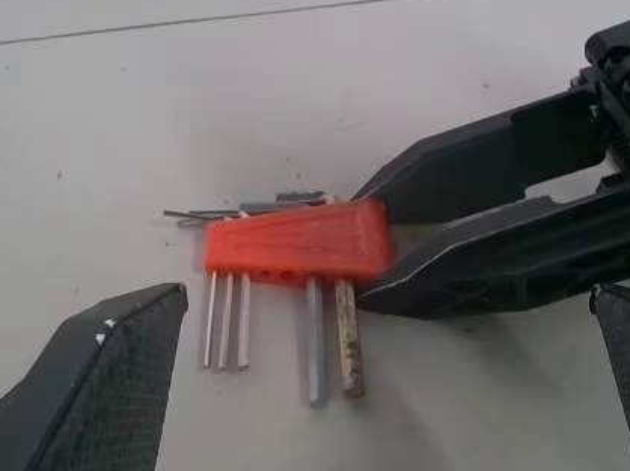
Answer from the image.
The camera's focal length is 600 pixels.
Please report the distance between the lens and the holder seen at (297, 235). Answer in mm. Roughly is fine. Answer: Roughly 162 mm.
So is point (300, 179) further from the camera than 400 mm, would you say? Answer: No.
how far away is point (519, 360) from the camera in this shot
Answer in mm. Roughly is fine. Answer: Estimated at 140 mm.
Checking: how far is point (323, 310) from my camera right now, in mm? Roughly is fine. Answer: 151 mm or so.
Which lies at the greater depth: point (155, 268) or point (332, 160)? Answer: That's point (332, 160).
depth check: point (338, 215) vs point (116, 464), which is farther Answer: It's point (338, 215).
Distance of point (332, 160) relative to the holder seen at (297, 235), in mm? Roughly is fine. Answer: Roughly 43 mm.
How far do you reckon point (338, 215) is from point (155, 268), in mm? Roughly is fine. Answer: About 51 mm apart.
